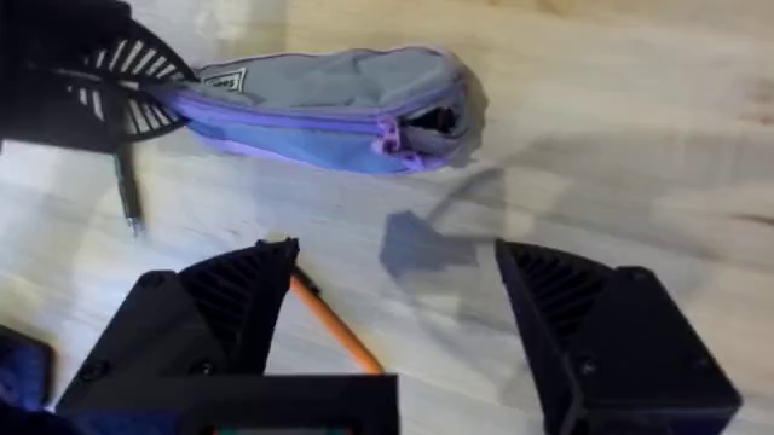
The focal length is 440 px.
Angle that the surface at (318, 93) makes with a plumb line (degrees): 54
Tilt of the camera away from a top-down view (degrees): 16
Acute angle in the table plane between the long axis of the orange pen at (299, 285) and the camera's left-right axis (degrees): 45
